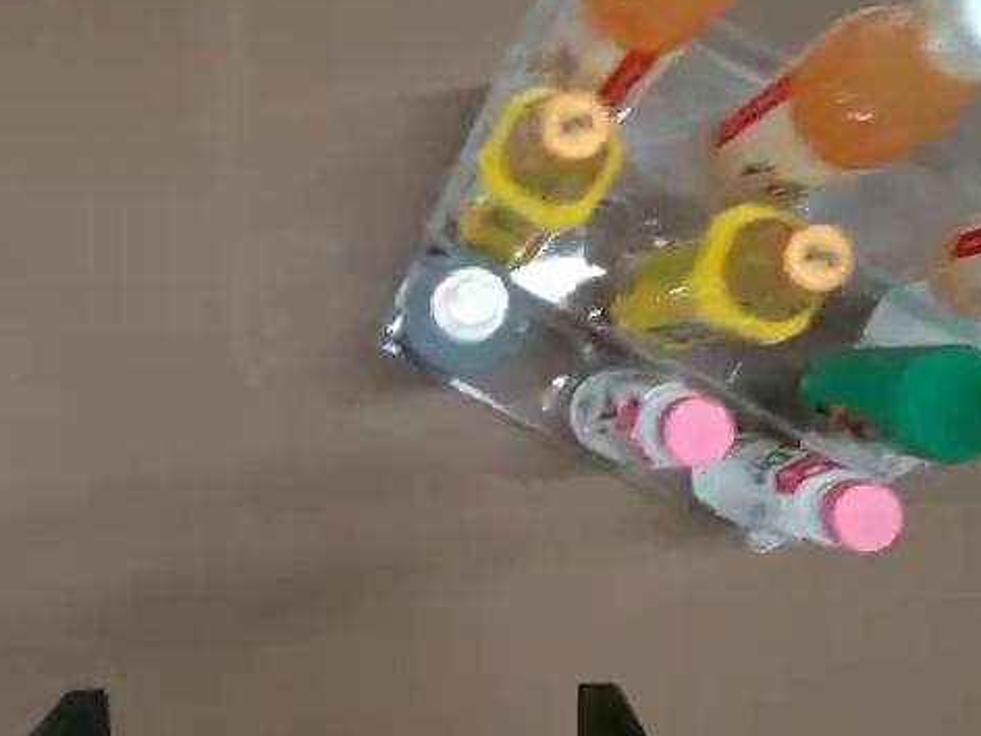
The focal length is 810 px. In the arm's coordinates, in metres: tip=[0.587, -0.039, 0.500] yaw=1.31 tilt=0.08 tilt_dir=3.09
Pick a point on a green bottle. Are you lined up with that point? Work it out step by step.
Green bottle: pixel (944, 402)
Going straight down, the gripper lands at: (397, 455)
Gap right in the image ≈ 0.291 m
Gap up in the image ≈ 0.048 m
Image right, in the arm's axes = (cos(yaw), sin(yaw)) = (cos(1.31), sin(1.31)) = (0.258, 0.966)
Image up, in the arm's axes = (-sin(yaw), cos(yaw)) = (-0.966, 0.258)
Move = gap right · image right + gap up · image up = 0.291 · (0.258, 0.966) + 0.048 · (-0.966, 0.258) = (0.029, 0.293) m
New position = tip + move = (0.587, -0.039) + (0.029, 0.293) = (0.616, 0.254) m
Length of the move = √(0.029² + 0.293²) = 0.294 m
Lined up (within 0.02 m)? 0.294 ≥ 0.02, so no
